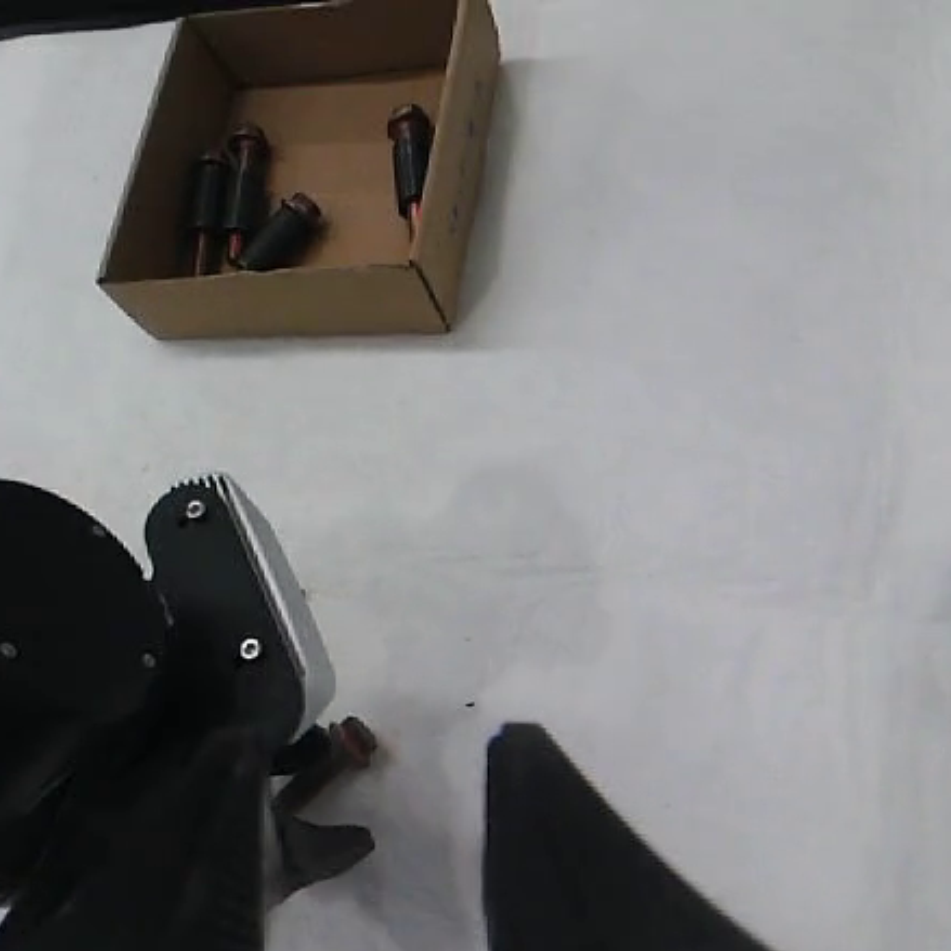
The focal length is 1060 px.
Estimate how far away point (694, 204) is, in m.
0.44
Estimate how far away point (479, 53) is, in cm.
46.0
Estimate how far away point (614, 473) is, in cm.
40.1
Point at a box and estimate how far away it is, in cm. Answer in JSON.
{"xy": [278, 304], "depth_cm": 45.4}
